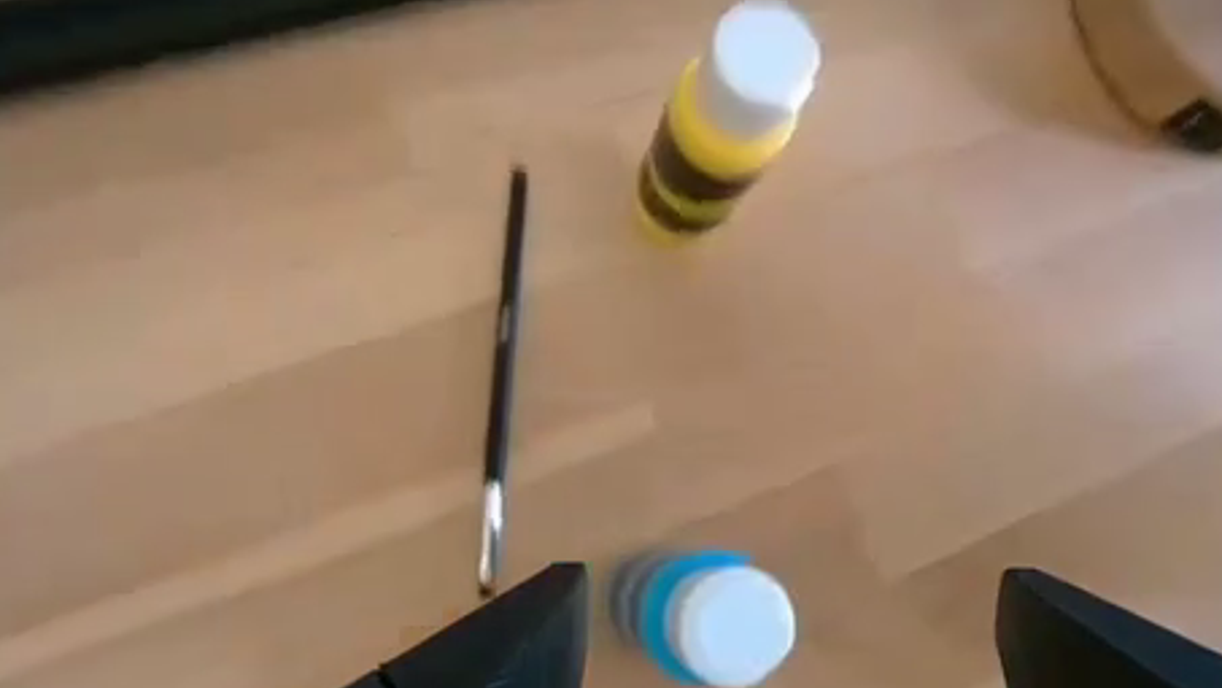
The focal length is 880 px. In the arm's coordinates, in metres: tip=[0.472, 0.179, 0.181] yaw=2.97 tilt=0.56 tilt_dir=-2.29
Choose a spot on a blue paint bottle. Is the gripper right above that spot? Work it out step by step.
Blue paint bottle: pixel (708, 621)
Going straight down, the gripper lands at: (569, 577)
Gap right in the picture ~ 0.016 m
Gap up in the picture ~ -0.008 m
Picture right, in the arm's axes = (cos(yaw), sin(yaw)) = (cos(2.97), sin(2.97)) = (-0.985, 0.171)
Picture up, in the arm's axes = (-sin(yaw), cos(yaw)) = (-0.171, -0.985)
Move = gap right * picture right + gap up * picture up = 0.016 * (-0.985, 0.171) + (-0.008) * (-0.171, -0.985) = (-0.014, 0.011) m
Target = tip + move = (0.472, 0.179) + (-0.014, 0.011) = (0.458, 0.190) m
Length of the move = sqrt((-0.014)**2 + 0.011**2) = 0.018 m
Lined up (within 0.02 m)? 0.018 < 0.02, so yes
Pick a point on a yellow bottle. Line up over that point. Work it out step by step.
Yellow bottle: pixel (724, 122)
Going straight down, the gripper lands at: (569, 577)
Gap right in the picture ~ 0.024 m
Gap up in the picture ~ 0.115 m
Picture right, in the arm's axes = (cos(yaw), sin(yaw)) = (cos(2.97), sin(2.97)) = (-0.985, 0.171)
Picture up, in the arm's axes = (-sin(yaw), cos(yaw)) = (-0.171, -0.985)
Move = gap right * picture right + gap up * picture up = 0.024 * (-0.985, 0.171) + 0.115 * (-0.171, -0.985) = (-0.043, -0.109) m
Target = tip + move = (0.472, 0.179) + (-0.043, -0.109) = (0.429, 0.070) m
Length of the move = sqrt((-0.043)**2 + (-0.109)**2) = 0.117 m
Lined up to begin with (within 0.02 m)? 0.117 >= 0.02, so no
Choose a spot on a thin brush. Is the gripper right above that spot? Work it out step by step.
Thin brush: pixel (500, 376)
Going straight down, the gripper lands at: (569, 577)
Gap right in the picture ~ -0.024 m
Gap up in the picture ~ 0.064 m
Picture right, in the arm's axes = (cos(yaw), sin(yaw)) = (cos(2.97), sin(2.97)) = (-0.985, 0.171)
Picture up, in the arm's axes = (-sin(yaw), cos(yaw)) = (-0.171, -0.985)
Move = gap right * picture right + gap up * picture up = -0.024 * (-0.985, 0.171) + 0.064 * (-0.171, -0.985) = (0.013, -0.067) m
Target = tip + move = (0.472, 0.179) + (0.013, -0.067) = (0.485, 0.112) m
Length of the move = sqrt(0.013**2 + (-0.067)**2) = 0.068 m
Lined up (within 0.02 m)? 0.068 >= 0.02, so no
